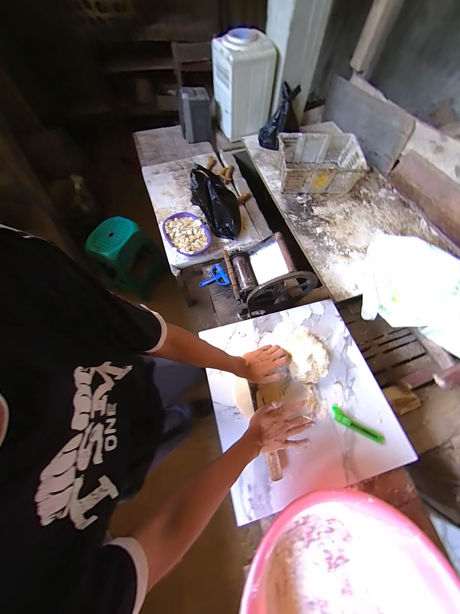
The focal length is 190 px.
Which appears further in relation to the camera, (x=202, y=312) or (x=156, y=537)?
(x=202, y=312)

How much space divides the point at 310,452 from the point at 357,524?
6.14 inches

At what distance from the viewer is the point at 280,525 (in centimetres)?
38.7

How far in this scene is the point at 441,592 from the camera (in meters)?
0.360

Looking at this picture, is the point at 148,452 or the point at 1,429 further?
the point at 148,452

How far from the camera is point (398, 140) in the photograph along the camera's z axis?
3.804 feet

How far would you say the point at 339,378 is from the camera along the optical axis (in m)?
0.596

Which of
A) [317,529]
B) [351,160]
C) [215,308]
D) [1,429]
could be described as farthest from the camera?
[351,160]

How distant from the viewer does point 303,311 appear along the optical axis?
692 mm

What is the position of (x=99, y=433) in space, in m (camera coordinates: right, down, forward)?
(-0.201, 0.195, 0.298)

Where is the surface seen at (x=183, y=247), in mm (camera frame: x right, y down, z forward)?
(-244, -312, 1009)

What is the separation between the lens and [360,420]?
0.546 m

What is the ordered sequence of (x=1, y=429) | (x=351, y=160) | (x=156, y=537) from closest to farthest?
1. (x=1, y=429)
2. (x=156, y=537)
3. (x=351, y=160)

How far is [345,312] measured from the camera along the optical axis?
1087mm

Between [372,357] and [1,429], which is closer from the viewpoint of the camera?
[1,429]

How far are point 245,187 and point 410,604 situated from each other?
5.575 feet

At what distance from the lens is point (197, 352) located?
42.2cm

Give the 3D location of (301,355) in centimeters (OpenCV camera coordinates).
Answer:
(20.6, 13.9, 55.6)

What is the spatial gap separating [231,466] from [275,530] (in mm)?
150

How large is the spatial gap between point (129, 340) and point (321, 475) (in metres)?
0.593

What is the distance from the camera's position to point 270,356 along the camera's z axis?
1.804 feet

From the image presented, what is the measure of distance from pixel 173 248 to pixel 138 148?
109.4cm

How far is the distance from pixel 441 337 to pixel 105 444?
1.180m
